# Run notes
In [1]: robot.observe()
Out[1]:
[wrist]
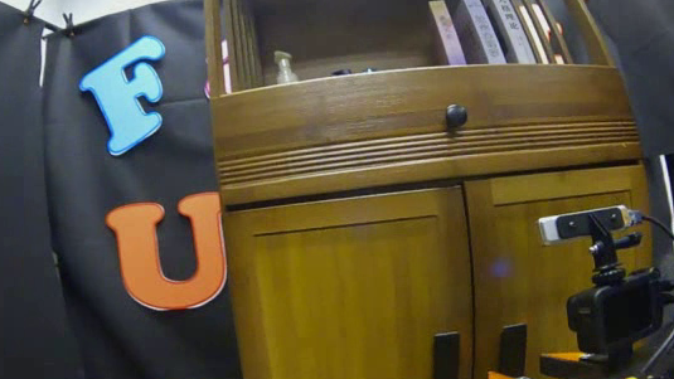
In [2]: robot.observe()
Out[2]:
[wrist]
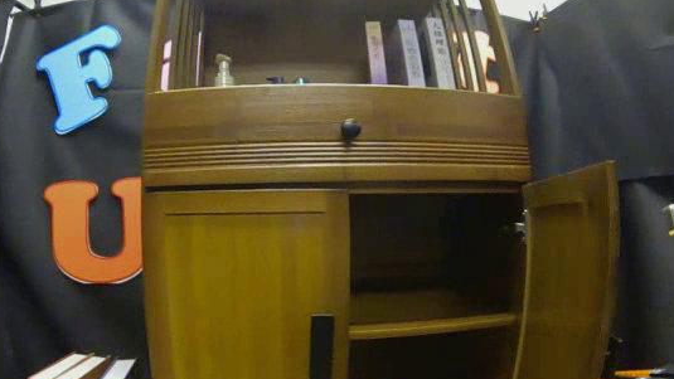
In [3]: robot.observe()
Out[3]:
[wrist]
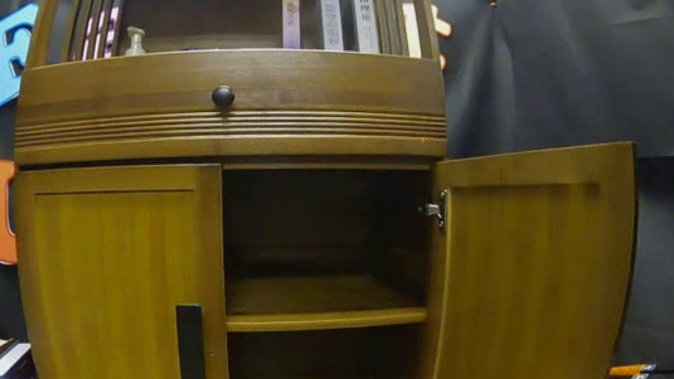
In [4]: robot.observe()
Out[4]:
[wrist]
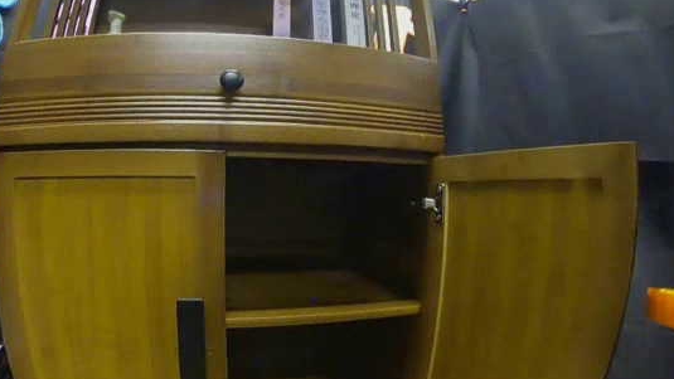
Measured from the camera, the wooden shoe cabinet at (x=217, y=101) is 41.9 centimeters away.
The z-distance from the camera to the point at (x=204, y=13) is 77.3 centimeters.
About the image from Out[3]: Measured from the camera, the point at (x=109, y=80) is 41.6 centimeters away.
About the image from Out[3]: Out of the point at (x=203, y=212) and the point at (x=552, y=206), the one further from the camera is the point at (x=203, y=212).
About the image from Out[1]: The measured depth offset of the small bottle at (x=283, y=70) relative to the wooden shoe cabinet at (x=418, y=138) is 35.0 centimeters.
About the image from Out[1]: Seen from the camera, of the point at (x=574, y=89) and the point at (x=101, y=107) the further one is the point at (x=101, y=107).
